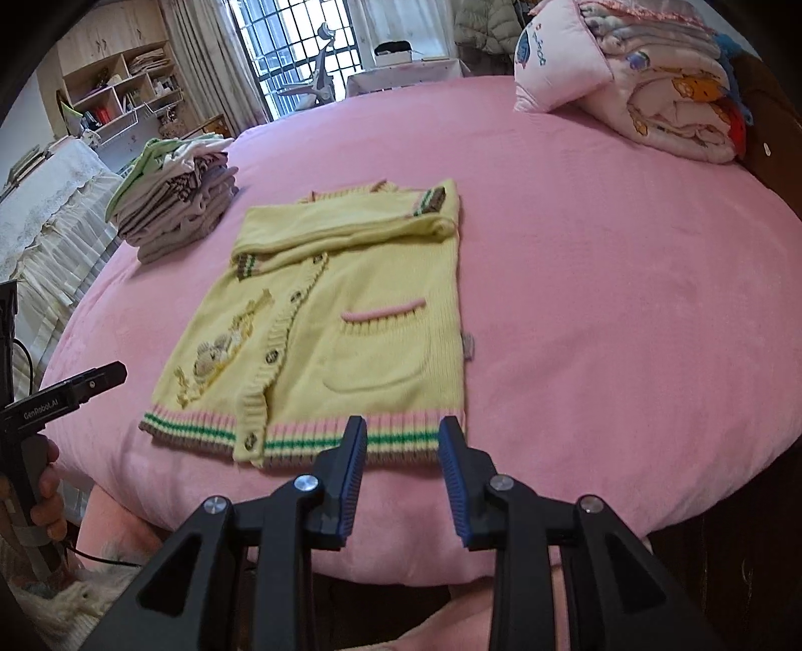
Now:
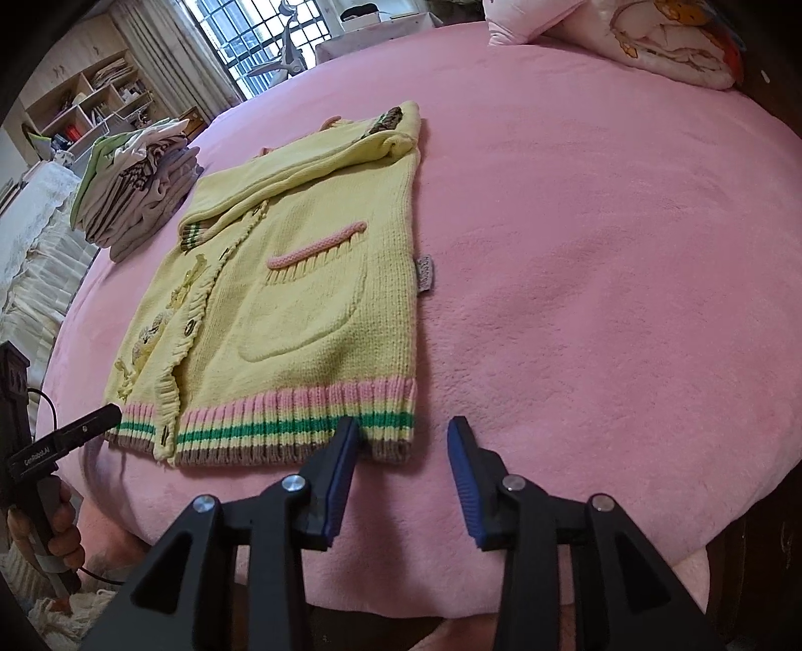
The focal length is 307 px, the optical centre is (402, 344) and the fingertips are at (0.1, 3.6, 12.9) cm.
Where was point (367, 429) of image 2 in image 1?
[433, 443]
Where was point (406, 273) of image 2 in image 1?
[458, 345]
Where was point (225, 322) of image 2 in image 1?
[305, 357]
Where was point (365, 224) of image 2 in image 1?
[425, 301]
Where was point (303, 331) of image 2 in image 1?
[386, 375]
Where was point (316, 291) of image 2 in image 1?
[391, 347]
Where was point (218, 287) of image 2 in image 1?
[296, 326]
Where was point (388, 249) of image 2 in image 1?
[445, 326]
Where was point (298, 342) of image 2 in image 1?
[383, 383]
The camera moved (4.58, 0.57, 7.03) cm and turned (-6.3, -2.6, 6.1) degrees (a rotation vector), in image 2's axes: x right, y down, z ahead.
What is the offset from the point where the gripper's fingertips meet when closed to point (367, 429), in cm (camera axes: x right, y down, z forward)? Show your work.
In image 1: (433, 443)
Lens distortion: small
Corrected for the turn = (433, 443) rotated by (6.3, 2.6, -6.1) degrees = (454, 403)
Disparity in x = 454 - 367 = 87 px
Pixels from centre = 454 - 402 = 52 px
Depth = (focal length × move right - pixels from centre × move ahead) / disparity = (307 × 4.58 - 52 × 7.03) / 87 = (1406.06 - 365.56) / 87 = 1040.5 / 87 = 12.0 cm
Right of the camera = (x - centre x) × depth / focal length = (367 - 402) × 12.0 / 307 = -1.4 cm
Down from the camera = (y - centre y) × depth / focal length = (429 - 344) × 12.0 / 307 = 3.3 cm
Offset = (right, down, depth) - fingertips = (-1.4, 3.3, 12.0) - (0.1, 3.6, 12.9) = (-1.5, -0.3, -0.9) cm
Would the fingertips close on that exact spot? yes
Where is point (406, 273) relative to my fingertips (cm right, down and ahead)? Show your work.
In image 1: (458, 345)
Lens distortion: small
Corrected for the turn = (458, 345) rotated by (6.3, 2.6, -6.1) degrees = (471, 304)
Disparity in x = 471 - 406 = 65 px
Pixels from centre = 471 - 402 = 69 px
Depth = (focal length × move right - pixels from centre × move ahead) / disparity = (307 × 4.58 - 69 × 7.03) / 65 = (1406.06 - 485.07) / 65 = 920.99 / 65 = 14.2 cm
Right of the camera = (x - centre x) × depth / focal length = (406 - 402) × 14.2 / 307 = 0.2 cm
Down from the camera = (y - centre y) × depth / focal length = (273 - 344) × 14.2 / 307 = -3.3 cm
Offset = (right, down, depth) - fingertips = (0.2, -3.3, 14.2) - (0.1, 3.6, 12.9) = (0.1, -6.9, 1.3) cm
Would the fingertips close on that exact spot? no
